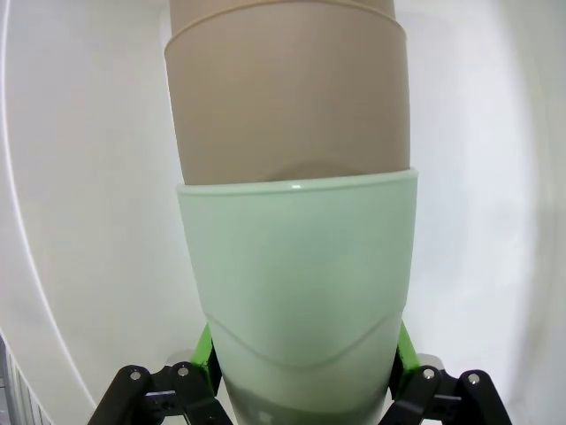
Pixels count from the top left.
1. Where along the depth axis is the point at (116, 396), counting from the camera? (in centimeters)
7.5 centimeters
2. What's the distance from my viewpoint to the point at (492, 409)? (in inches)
2.6 inches
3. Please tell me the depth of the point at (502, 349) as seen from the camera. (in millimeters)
230 millimeters
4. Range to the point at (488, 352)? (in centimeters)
23.5 centimeters
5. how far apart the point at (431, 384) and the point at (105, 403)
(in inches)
3.9 inches
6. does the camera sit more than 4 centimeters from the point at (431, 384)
yes
